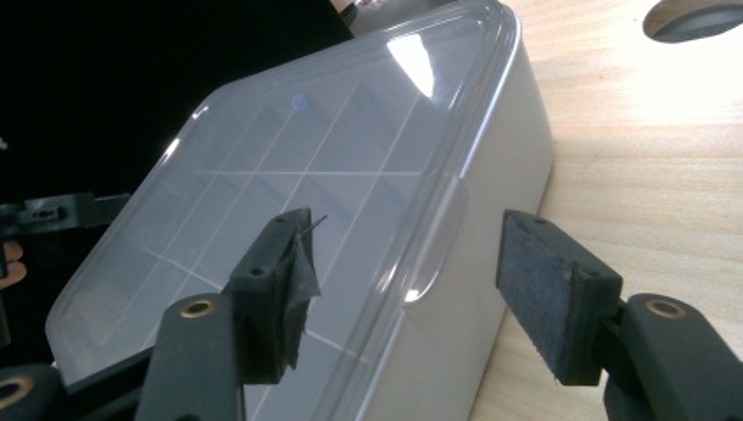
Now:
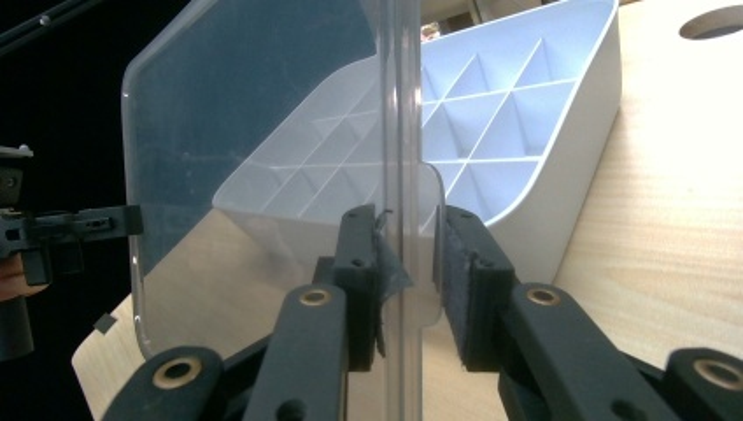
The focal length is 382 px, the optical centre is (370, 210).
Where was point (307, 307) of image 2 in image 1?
on the gripper
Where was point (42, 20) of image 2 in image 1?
out of view
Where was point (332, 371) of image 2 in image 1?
on the gripper
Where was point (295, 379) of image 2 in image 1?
on the gripper
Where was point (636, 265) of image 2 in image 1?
out of view
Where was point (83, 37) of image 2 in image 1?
out of view
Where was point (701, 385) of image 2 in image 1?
on the gripper
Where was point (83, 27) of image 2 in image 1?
out of view
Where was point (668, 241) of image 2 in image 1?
out of view
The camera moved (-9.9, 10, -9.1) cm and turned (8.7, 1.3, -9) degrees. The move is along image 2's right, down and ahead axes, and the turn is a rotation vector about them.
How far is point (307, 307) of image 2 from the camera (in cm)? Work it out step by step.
In image 1: it moves with the camera, so can't triangulate
Estimated depth: about 6.5 cm
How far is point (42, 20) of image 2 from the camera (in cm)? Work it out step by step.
In image 1: out of view, so can't triangulate
Estimated depth: about 98.6 cm
